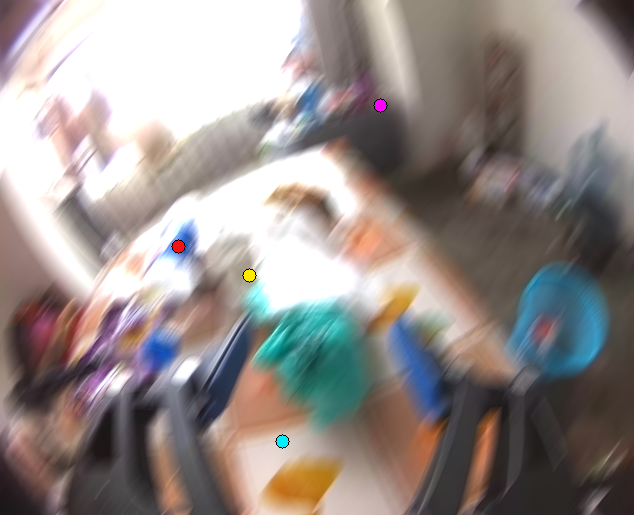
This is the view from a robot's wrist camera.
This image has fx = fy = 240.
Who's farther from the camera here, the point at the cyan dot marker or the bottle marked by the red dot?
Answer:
bottle marked by the red dot
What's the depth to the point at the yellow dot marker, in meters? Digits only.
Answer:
0.205
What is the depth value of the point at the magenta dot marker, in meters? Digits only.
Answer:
1.014
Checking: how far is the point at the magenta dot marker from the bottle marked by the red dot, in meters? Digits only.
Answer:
1.168
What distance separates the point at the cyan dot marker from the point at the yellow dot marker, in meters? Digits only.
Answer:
0.138
